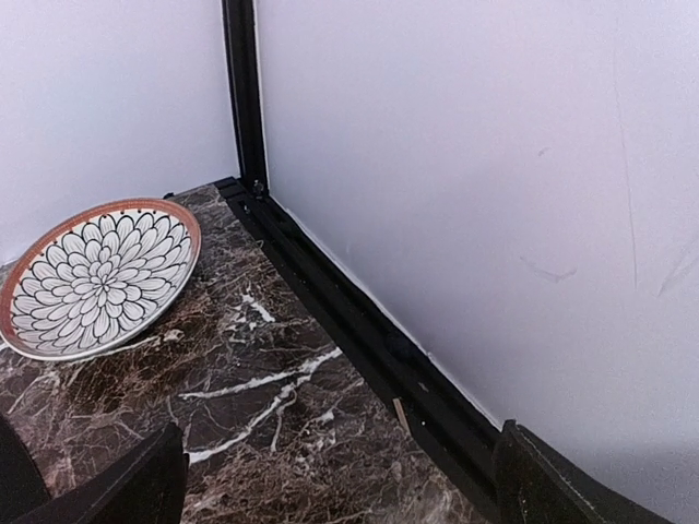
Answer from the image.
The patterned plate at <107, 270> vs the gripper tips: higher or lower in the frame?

Higher

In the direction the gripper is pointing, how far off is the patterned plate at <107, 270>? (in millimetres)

211 mm

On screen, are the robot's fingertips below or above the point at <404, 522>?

Above

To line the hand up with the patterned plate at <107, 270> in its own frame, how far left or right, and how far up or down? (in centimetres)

Left 21.9 cm, down 5.1 cm

